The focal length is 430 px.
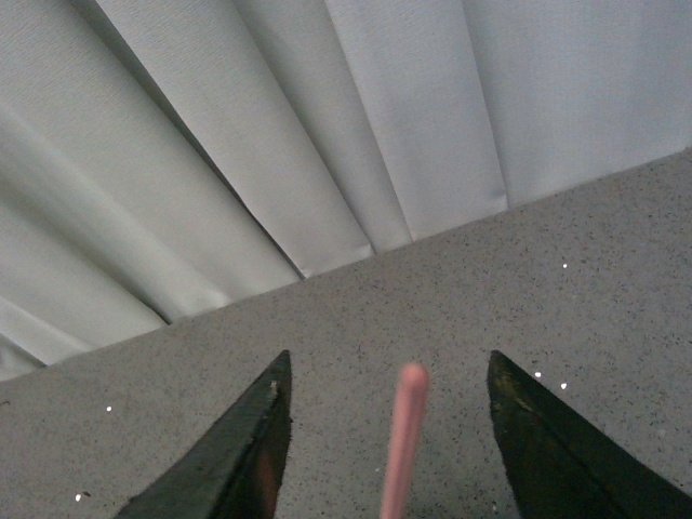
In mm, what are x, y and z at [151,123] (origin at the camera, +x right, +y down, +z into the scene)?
(-149, -108, 328)

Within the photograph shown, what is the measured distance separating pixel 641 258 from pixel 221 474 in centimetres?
37.0

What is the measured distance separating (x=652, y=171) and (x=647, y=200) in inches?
1.42

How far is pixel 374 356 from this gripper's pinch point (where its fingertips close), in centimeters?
28.5

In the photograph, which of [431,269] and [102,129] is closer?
[102,129]

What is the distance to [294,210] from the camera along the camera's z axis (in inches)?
15.32

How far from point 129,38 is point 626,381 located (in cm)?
39.1

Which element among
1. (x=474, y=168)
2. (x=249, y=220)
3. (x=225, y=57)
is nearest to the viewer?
(x=225, y=57)

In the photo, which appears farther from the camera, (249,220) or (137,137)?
(249,220)

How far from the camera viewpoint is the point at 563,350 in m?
0.316

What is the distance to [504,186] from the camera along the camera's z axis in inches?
16.48

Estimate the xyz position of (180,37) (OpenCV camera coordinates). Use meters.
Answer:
(-0.104, -0.142, 0.266)

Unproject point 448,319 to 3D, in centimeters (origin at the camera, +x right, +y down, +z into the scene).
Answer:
(8.8, 4.7, 37.2)

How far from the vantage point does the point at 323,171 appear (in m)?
0.378

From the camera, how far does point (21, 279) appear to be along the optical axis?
442mm

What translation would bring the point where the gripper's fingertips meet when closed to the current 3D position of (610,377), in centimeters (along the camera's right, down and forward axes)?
(17.3, 5.5, 19.2)

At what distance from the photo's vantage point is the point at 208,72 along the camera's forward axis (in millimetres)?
285

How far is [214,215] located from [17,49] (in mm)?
177

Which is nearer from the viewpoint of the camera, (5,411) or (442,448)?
(442,448)

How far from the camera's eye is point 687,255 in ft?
1.055

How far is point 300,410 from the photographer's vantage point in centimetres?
37.5

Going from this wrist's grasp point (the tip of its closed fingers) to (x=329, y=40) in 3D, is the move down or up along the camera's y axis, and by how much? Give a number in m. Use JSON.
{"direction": "up", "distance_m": 0.183}

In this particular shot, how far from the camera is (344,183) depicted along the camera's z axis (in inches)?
15.97

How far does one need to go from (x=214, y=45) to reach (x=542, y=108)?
26.5 cm

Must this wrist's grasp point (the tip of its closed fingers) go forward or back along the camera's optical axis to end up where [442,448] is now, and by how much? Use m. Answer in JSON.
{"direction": "forward", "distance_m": 0.208}

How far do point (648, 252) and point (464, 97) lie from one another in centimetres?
18.9

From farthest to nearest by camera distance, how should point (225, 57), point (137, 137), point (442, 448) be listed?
point (137, 137) → point (442, 448) → point (225, 57)
